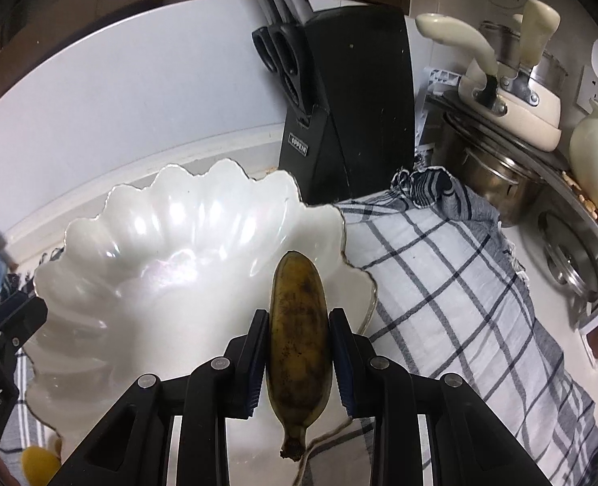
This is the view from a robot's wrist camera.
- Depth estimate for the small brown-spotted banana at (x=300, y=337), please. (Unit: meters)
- 0.097 meters or so.
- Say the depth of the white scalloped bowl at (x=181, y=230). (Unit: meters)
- The depth is 0.229 meters.
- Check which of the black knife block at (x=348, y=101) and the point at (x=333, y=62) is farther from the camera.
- The black knife block at (x=348, y=101) is the more distant one.
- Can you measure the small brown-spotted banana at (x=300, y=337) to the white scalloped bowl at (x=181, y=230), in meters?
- Roughly 0.184 meters.
